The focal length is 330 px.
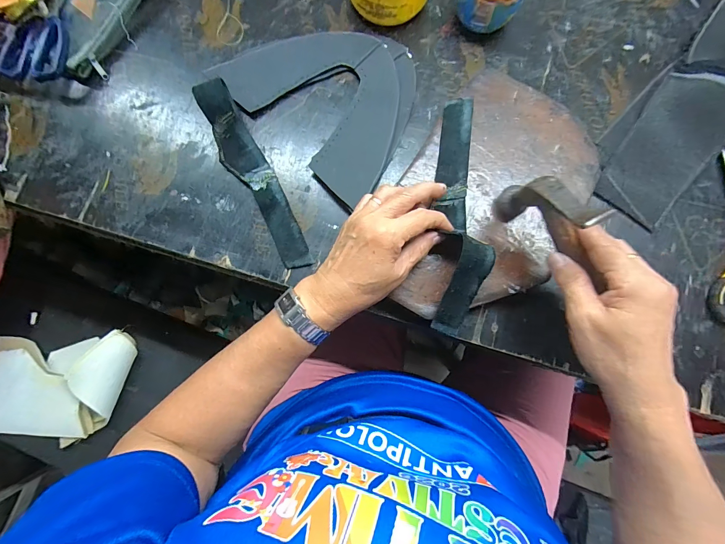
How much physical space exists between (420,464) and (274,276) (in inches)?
8.53

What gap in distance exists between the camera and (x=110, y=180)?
366mm

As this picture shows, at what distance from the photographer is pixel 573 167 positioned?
34.1cm

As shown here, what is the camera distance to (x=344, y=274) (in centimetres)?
28.8

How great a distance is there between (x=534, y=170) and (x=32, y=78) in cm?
55.4

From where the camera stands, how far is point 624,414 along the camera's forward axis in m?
0.237

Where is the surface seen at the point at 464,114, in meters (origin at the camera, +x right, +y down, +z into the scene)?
(0.108, -0.167, 0.351)

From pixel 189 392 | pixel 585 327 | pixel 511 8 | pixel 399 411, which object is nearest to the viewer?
pixel 585 327

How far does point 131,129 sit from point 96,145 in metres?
0.044

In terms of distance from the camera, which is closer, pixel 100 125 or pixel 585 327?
pixel 585 327

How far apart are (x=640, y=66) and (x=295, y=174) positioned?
1.363 ft

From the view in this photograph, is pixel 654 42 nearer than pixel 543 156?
No

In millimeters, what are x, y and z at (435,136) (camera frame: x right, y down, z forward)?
(77, -143, 350)

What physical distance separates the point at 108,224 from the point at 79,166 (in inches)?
3.07

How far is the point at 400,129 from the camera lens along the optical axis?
1.206ft

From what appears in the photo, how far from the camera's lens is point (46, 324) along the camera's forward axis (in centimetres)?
57.1

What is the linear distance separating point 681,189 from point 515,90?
19.9 centimetres

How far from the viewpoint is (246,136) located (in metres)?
0.368

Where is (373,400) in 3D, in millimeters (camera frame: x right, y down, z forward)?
(12, 133, 344)

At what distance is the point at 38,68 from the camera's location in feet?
1.195

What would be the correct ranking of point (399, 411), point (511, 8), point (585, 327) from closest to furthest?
point (585, 327) < point (399, 411) < point (511, 8)

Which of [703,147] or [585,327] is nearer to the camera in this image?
[585,327]

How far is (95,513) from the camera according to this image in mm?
198
